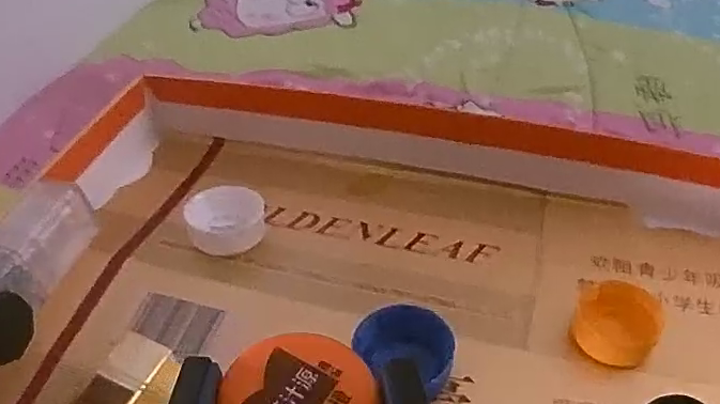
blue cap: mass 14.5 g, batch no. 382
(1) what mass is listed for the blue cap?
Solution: 14.5 g
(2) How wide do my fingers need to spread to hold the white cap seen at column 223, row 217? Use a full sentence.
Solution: The white cap seen at column 223, row 217 is approximately 3.2 cm in width.
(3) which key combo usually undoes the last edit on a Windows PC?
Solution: Ctrl+Z
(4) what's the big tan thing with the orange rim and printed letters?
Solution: It's an open cardboard box or box lid.
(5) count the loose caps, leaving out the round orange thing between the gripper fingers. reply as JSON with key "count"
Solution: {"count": 3}
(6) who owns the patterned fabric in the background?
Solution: Can't tell from the photo.
